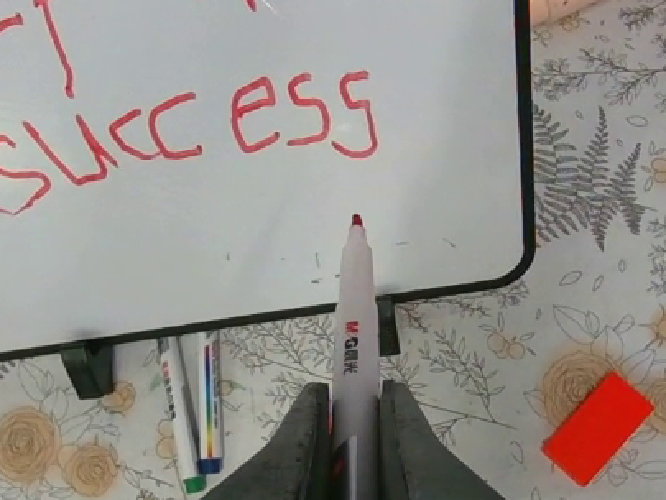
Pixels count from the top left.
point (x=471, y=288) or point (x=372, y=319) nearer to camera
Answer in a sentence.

Between point (x=471, y=288) and point (x=372, y=319), the one more in the foreground is point (x=372, y=319).

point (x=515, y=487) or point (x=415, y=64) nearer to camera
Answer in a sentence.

Between point (x=515, y=487) and point (x=415, y=64), the one more in the foreground is point (x=415, y=64).

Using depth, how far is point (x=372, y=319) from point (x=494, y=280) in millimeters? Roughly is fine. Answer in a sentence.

distance from point (x=372, y=319) to point (x=494, y=280) is roughly 192 millimeters

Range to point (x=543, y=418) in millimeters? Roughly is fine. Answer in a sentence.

The camera sees point (x=543, y=418) at a depth of 337 millimeters.

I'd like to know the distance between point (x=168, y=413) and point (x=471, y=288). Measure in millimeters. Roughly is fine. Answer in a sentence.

Measured point to point, point (x=168, y=413) and point (x=471, y=288) are 167 millimeters apart.

